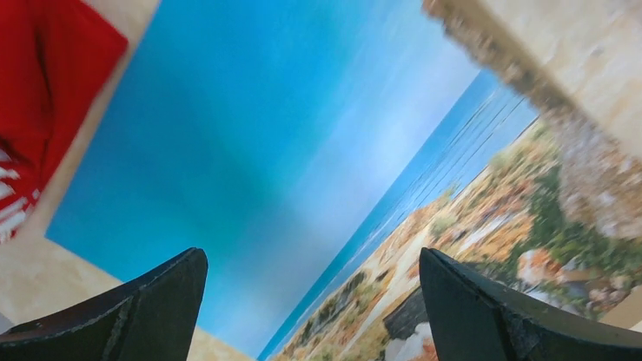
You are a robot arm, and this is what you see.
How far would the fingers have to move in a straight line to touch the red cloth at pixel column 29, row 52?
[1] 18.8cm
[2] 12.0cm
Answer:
1
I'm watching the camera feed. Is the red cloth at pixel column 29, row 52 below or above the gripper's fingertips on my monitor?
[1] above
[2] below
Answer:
1
